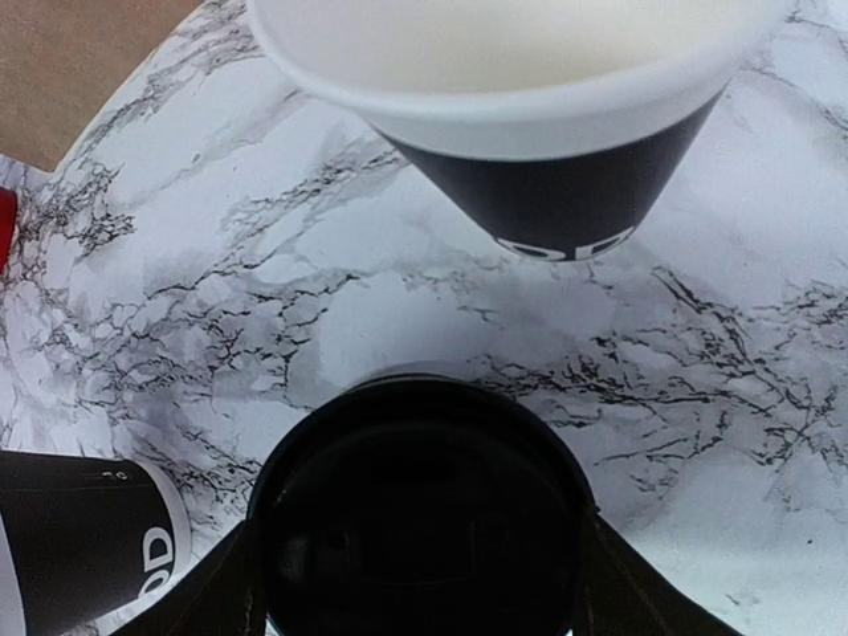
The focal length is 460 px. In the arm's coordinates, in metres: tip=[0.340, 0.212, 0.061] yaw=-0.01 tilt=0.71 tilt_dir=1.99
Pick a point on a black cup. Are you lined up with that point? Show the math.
Black cup: at (96, 537)
Spot straight below the gripper: (418, 546)
Offset right in the picture ≈ -0.125 m
Offset up in the picture ≈ -0.022 m
Picture right, in the arm's axes = (cos(yaw), sin(yaw)) = (cos(-0.01), sin(-0.01)) = (1.000, -0.010)
Picture up, in the arm's axes = (-sin(yaw), cos(yaw)) = (0.010, 1.000)
Move = offset right · picture right + offset up · picture up = -0.125 · (1.000, -0.010) + (-0.022) · (0.010, 1.000) = (-0.125, -0.021) m
Goal = tip + move = (0.340, 0.212) + (-0.125, -0.021) = (0.215, 0.191) m
Length of the move = √((-0.125)² + (-0.021)²) = 0.127 m
Lined up (within 0.02 m)? 0.127 ≥ 0.02, so no
